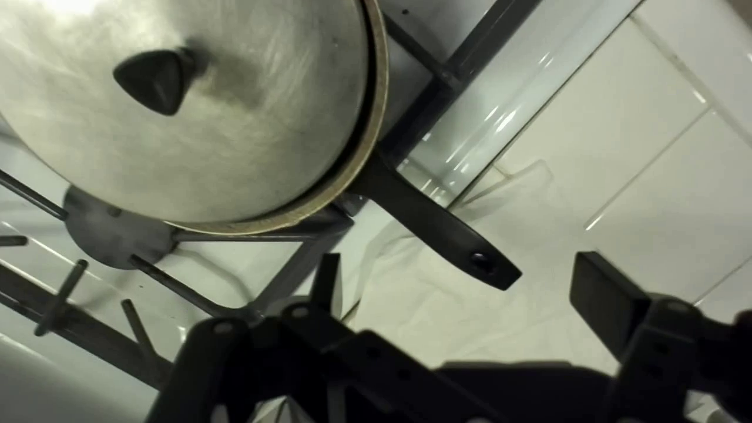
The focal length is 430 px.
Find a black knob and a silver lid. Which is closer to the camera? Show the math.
Black knob: at (155, 79), depth ≈ 14.2 cm
Silver lid: at (253, 134), depth ≈ 18.5 cm
Depths: 14.2 < 18.5
Answer: black knob
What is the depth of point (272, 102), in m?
0.179
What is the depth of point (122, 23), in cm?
15.8
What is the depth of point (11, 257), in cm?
33.5
